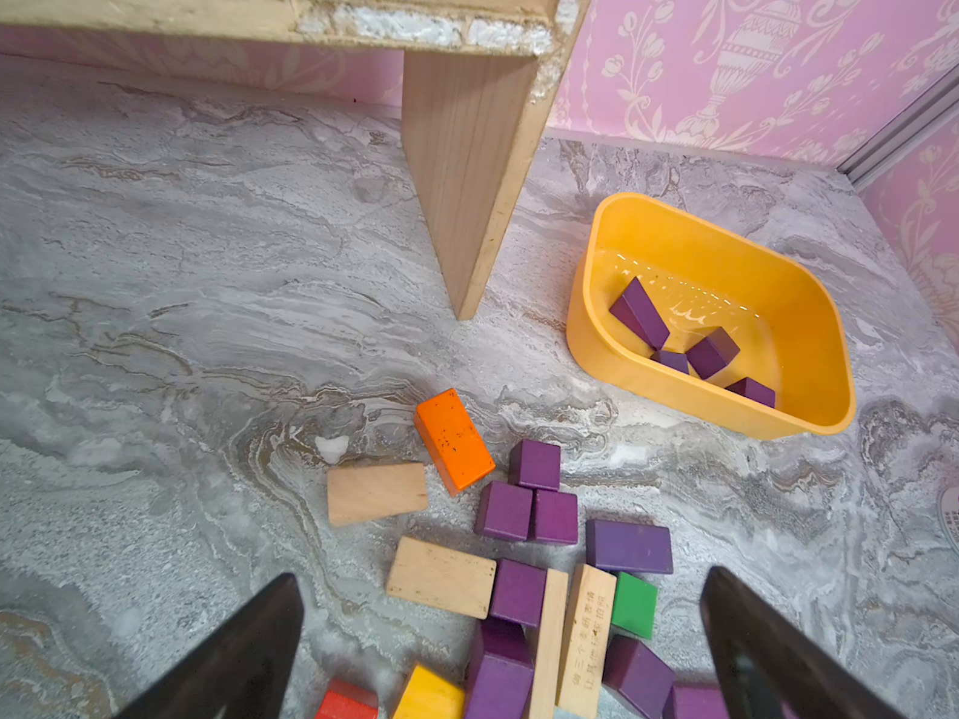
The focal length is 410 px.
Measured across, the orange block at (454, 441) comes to 34 mm.
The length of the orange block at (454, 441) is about 59 mm.
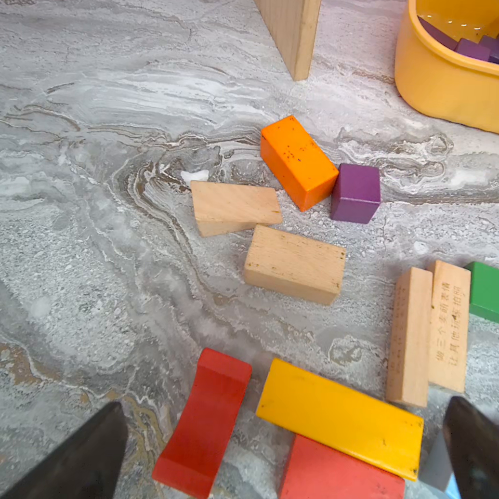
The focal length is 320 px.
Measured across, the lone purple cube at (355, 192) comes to 33 mm.
